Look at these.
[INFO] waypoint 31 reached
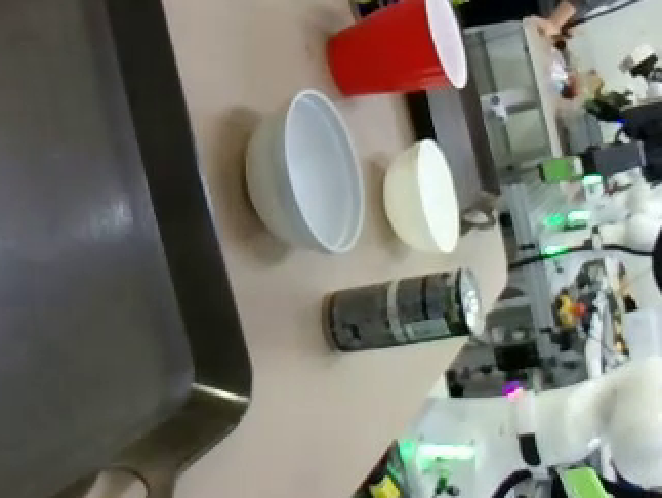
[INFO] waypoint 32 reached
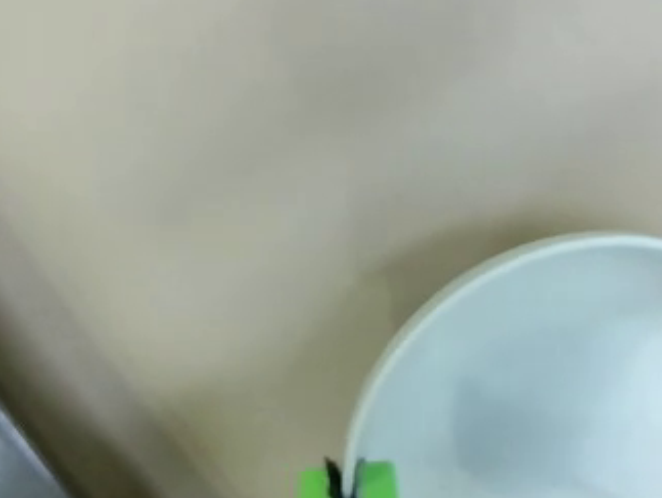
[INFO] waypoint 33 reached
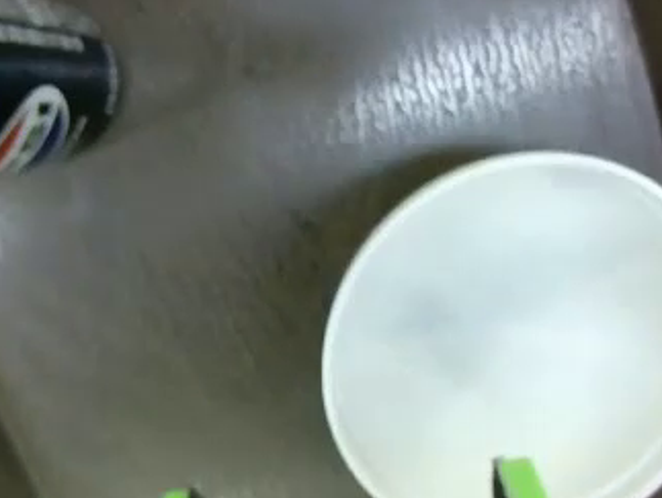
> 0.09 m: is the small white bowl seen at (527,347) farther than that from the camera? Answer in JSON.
{"value": true}
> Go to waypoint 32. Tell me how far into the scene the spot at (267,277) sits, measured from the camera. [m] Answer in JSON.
{"value_m": 0.191}
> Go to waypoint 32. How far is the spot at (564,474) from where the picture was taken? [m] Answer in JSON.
{"value_m": 0.175}
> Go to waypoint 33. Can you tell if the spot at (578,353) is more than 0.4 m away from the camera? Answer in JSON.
{"value": false}
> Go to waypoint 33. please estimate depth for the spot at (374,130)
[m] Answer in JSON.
{"value_m": 0.218}
